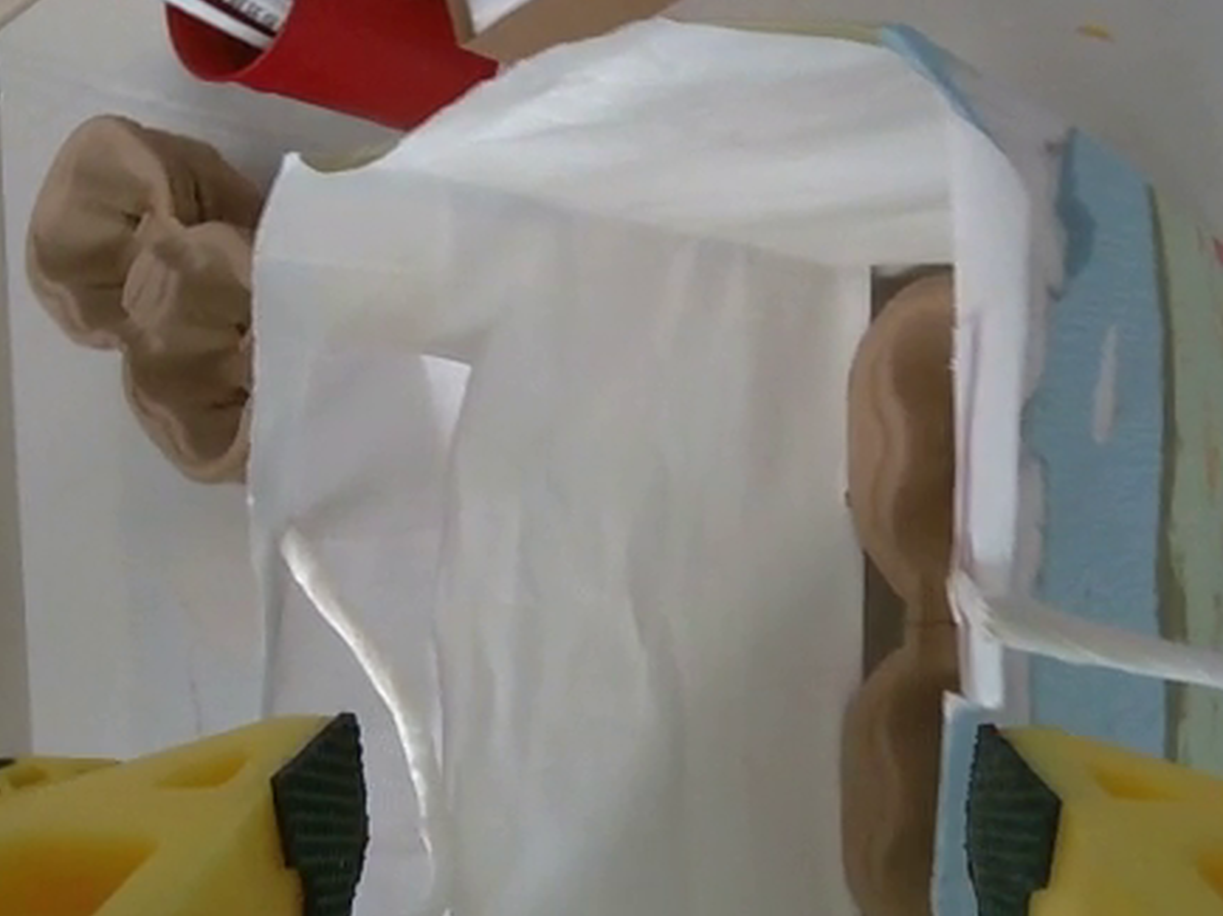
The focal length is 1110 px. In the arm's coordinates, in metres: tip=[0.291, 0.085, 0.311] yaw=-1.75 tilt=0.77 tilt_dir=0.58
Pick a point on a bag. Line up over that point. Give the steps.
Bag: at (601, 404)
Spot straight below the gripper: (1206, 537)
Error right in the picture ~ -0.110 m
Error up in the picture ~ 0.038 m
Picture right, in the arm's axes = (cos(yaw), sin(yaw)) = (cos(-1.75), sin(-1.75)) = (-0.178, -0.984)
Picture up, in the arm's axes = (-sin(yaw), cos(yaw)) = (0.984, -0.178)
Move = error right * picture right + error up * picture up = -0.110 * (-0.178, -0.984) + 0.038 * (0.984, -0.178) = (0.057, 0.101) m
New position = tip + move = (0.291, 0.085) + (0.057, 0.101) = (0.348, 0.186) m
Length of the move = sqrt(0.057**2 + 0.101**2) = 0.116 m
Lined up to begin with (within 0.02 m)? 0.116 >= 0.02, so no
